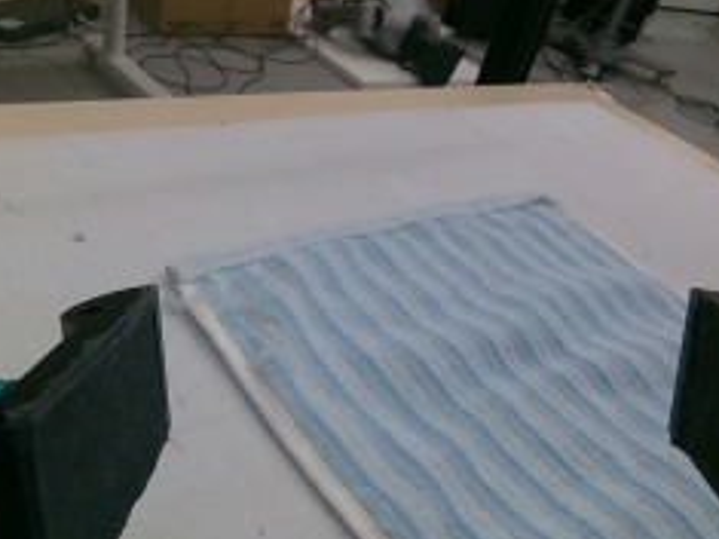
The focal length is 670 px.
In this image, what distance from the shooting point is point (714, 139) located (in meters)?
2.942

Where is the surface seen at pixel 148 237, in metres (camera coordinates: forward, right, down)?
(0.301, -0.096, -0.014)

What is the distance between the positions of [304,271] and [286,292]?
0.065 ft

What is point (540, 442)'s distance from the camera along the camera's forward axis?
25.7cm

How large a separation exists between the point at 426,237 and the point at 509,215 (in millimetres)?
73

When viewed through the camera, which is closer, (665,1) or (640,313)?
(640,313)

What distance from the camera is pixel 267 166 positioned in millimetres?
382

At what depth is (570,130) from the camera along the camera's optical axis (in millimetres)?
567

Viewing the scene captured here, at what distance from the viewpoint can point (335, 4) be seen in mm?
2571

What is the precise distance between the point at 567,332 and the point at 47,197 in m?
0.254

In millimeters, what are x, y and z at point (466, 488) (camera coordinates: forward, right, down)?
(230, 37, 77)

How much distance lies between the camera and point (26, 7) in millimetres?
2040

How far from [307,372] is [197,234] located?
3.81 inches

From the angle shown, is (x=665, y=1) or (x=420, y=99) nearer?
(x=420, y=99)

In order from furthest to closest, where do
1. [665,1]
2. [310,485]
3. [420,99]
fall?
[665,1] → [420,99] → [310,485]

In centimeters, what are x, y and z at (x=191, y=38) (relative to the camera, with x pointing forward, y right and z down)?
(231.3, -58.2, -79.7)

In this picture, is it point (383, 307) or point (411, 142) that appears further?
point (411, 142)

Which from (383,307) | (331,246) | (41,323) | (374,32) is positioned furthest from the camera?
(374,32)

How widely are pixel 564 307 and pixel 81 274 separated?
0.750 ft

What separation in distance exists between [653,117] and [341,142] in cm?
290.7

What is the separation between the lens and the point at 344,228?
348mm

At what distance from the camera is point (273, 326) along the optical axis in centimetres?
27.4

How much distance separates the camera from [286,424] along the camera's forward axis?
23.3 cm
